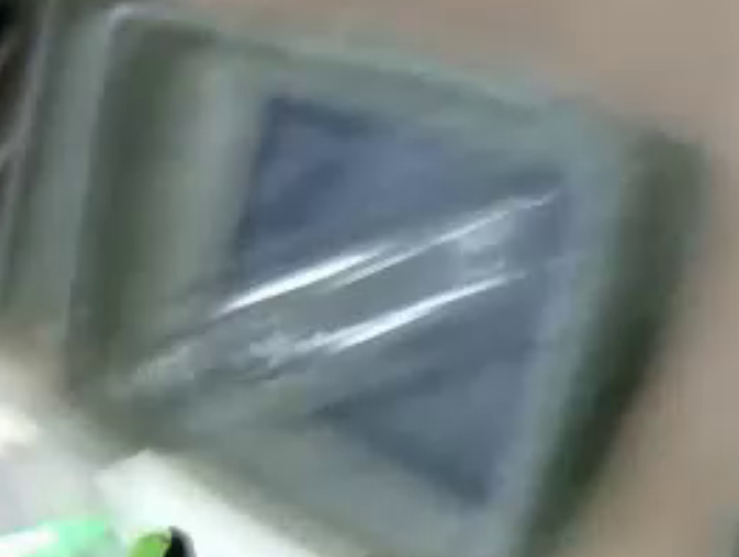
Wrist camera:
**Camera distance of the point at (130,102)? Roughly is fine. Write numbers in words.**
Fifty-two centimetres.

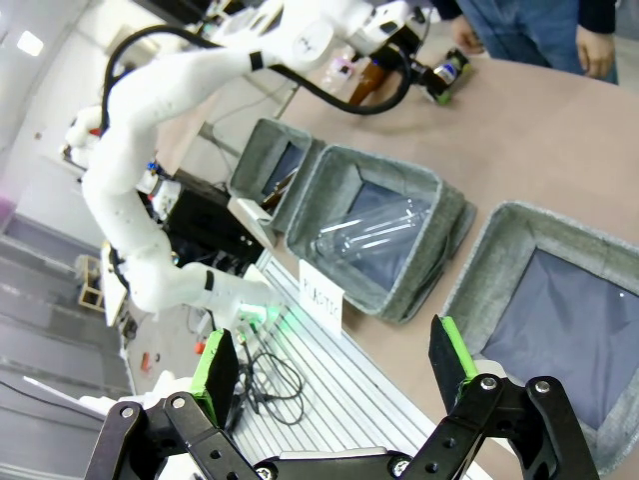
**Camera distance of the point at (476,32)? Roughly is fine. Write numbers in words.**
Seventy-two centimetres.

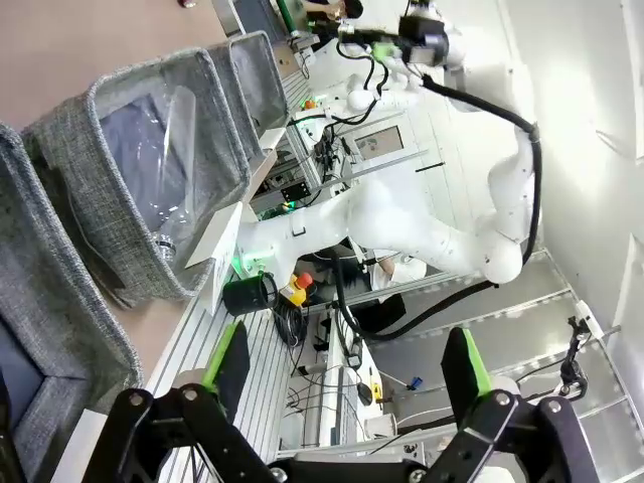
**Camera distance of the point at (355,352)? Roughly is fine. Write numbers in words.**
One hundred twenty-three centimetres.

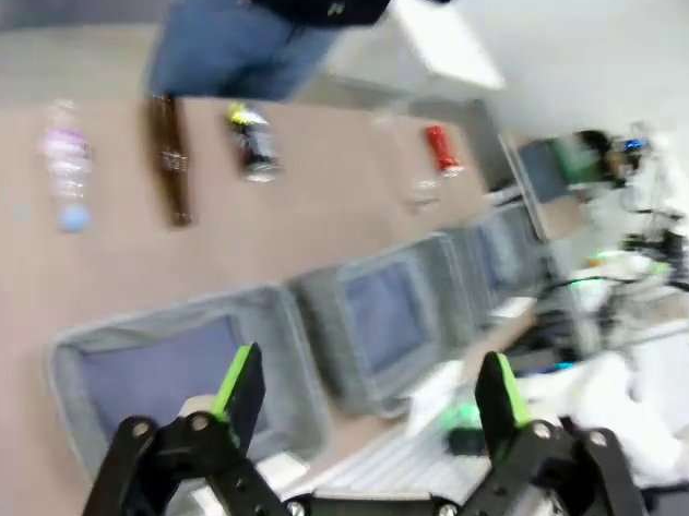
**Camera distance of the point at (323,90)? Roughly is fine. Write numbers in words.**
Two hundred three centimetres.

